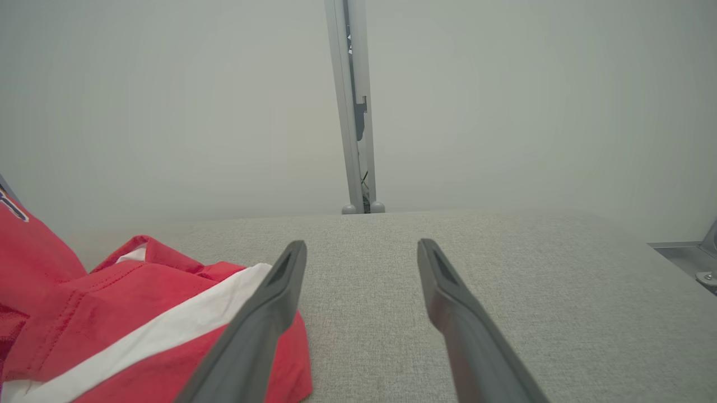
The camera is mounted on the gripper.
- Estimate depth: point (122, 258).
(A) 10.6 cm
(B) 5.1 cm
(C) 22.0 cm
(D) 45.9 cm
- (C) 22.0 cm
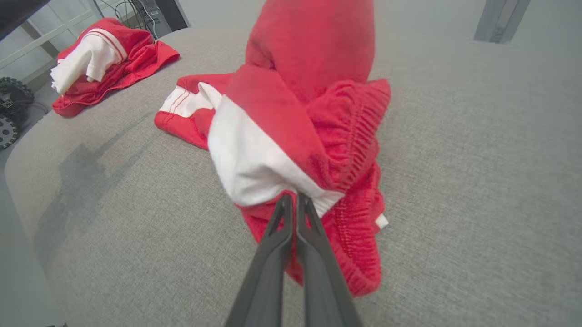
- Estimate depth: the elastic waistband at (355, 136).
(A) 9.8 cm
(B) 45.4 cm
(C) 21.1 cm
- (A) 9.8 cm
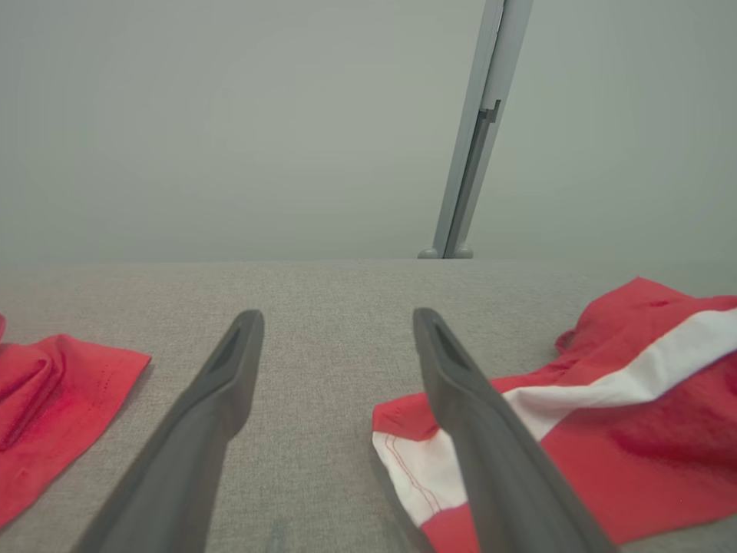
- Estimate depth: the garment at (660, 415).
(A) 29.6 cm
(B) 19.1 cm
- (B) 19.1 cm
